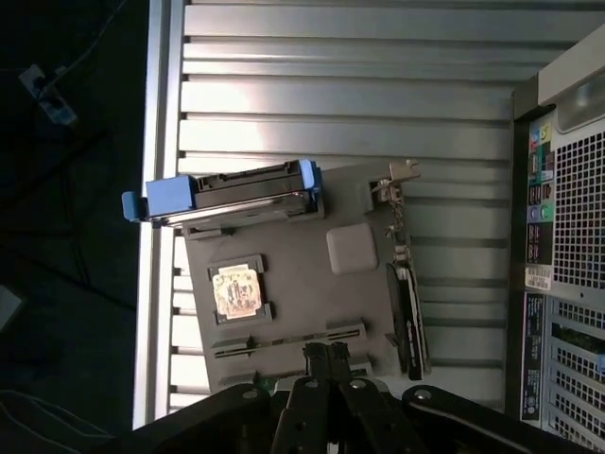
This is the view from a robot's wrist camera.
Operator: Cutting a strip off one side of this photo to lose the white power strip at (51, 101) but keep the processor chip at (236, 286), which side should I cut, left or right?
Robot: Left
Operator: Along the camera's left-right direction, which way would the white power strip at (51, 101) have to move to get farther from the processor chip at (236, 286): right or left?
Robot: Left
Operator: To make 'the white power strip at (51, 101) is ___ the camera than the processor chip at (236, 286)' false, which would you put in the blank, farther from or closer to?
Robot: Closer to
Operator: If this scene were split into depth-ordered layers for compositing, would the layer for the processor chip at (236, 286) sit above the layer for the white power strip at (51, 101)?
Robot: Yes
